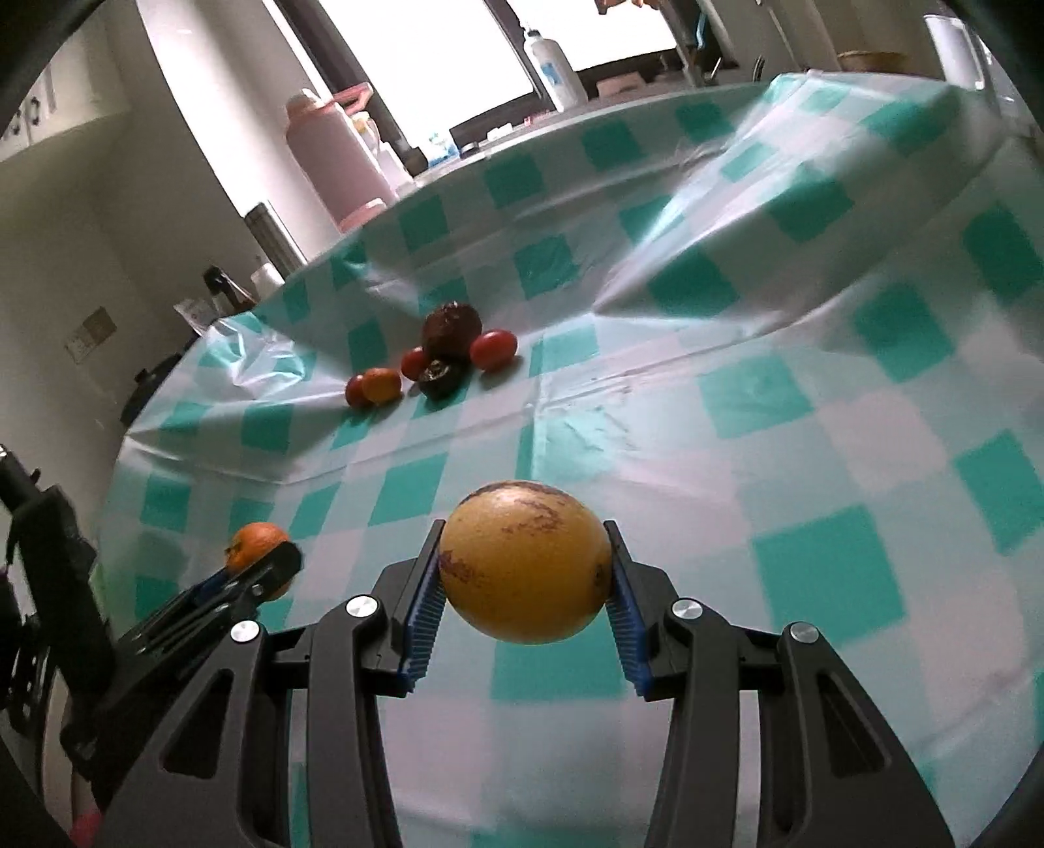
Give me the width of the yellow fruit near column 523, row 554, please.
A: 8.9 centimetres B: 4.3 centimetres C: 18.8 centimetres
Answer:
B
